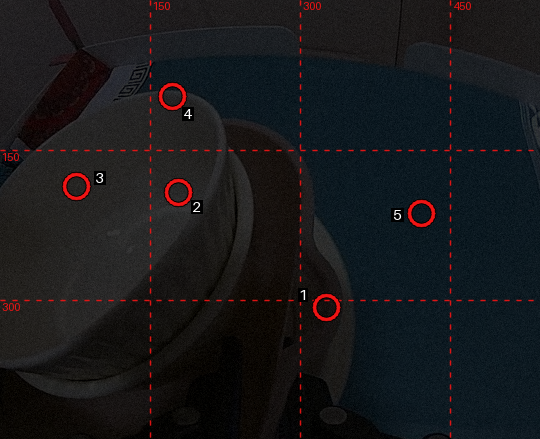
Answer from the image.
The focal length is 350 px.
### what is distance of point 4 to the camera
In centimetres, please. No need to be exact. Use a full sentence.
From the lens, point 4 is about 12 cm away.

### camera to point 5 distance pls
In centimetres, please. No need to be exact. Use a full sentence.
The z-distance from the camera to point 5 is 23 cm.

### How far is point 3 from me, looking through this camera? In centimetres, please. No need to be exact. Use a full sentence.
The distance between the camera and point 3 comes out to 14 cm.

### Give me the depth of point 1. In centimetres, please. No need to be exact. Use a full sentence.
Relative to the camera, point 1 sits at a depth of 10 cm.

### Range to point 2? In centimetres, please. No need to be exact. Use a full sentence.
Point 2 is at a depth of 14 cm.

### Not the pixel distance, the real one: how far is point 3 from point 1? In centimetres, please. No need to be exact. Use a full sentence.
Measured in 3D, the distance from point 3 to point 1 is 12 cm.

